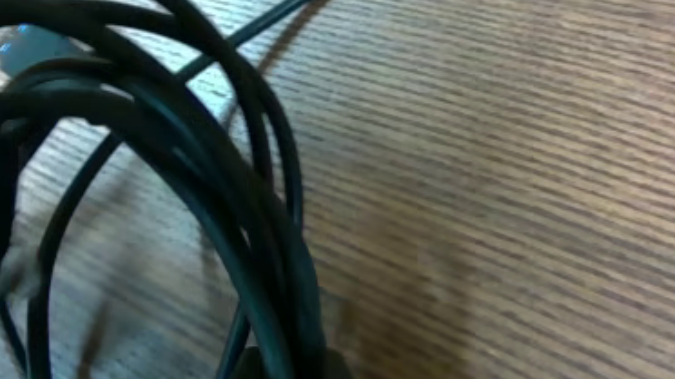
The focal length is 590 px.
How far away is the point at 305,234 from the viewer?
13.0cm

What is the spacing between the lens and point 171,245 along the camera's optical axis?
0.140m

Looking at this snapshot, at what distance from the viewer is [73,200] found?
14.6 cm

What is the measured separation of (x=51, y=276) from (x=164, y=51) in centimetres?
6.6

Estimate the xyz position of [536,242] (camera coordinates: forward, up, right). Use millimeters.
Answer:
(116, -10, 38)

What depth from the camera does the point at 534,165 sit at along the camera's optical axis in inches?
4.69

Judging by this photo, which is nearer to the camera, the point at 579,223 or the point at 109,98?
the point at 109,98

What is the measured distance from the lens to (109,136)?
0.480ft

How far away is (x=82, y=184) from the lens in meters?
0.148

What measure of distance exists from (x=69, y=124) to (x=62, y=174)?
0.015 m

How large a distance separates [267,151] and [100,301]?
61mm

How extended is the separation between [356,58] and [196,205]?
64mm

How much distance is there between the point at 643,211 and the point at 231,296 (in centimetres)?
8.5

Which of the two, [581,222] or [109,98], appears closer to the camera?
[109,98]

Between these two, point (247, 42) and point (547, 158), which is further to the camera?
point (247, 42)

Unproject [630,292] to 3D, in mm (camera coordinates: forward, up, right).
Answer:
(109, -18, 52)

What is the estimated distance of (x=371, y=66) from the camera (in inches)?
5.30

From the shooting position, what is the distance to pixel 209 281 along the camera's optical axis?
0.135m

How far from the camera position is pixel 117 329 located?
0.140 metres

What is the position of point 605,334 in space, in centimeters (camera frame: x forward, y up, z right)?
(10.9, -2.6, 4.7)

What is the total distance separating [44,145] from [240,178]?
9.9cm

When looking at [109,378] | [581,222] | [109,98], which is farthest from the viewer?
[109,378]

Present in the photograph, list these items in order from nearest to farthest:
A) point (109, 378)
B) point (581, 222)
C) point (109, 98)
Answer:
1. point (109, 98)
2. point (581, 222)
3. point (109, 378)
